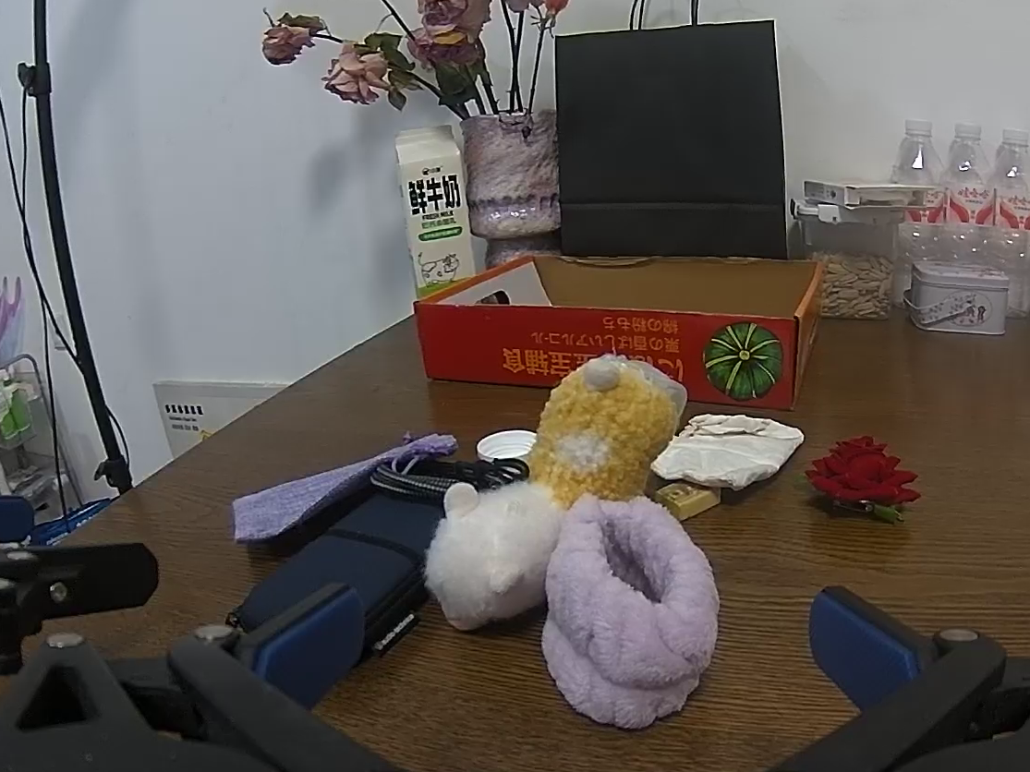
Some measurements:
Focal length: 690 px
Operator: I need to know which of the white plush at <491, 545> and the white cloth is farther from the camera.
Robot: I'd go with the white cloth.
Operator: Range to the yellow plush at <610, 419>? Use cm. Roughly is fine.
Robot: Roughly 28 cm.
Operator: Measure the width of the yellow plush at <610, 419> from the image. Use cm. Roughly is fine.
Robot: Best guess: 5 cm.
